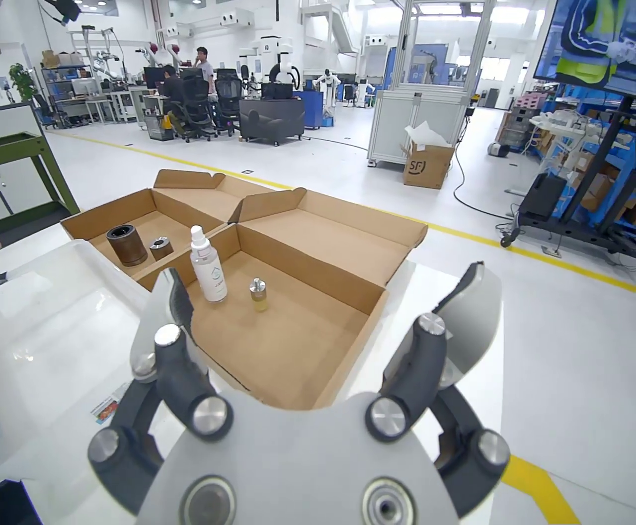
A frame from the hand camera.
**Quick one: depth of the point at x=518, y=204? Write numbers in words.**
Two hundred thirteen centimetres

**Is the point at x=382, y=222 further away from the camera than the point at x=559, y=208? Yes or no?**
No

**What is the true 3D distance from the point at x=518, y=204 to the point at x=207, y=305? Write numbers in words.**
Two hundred eighty-two centimetres

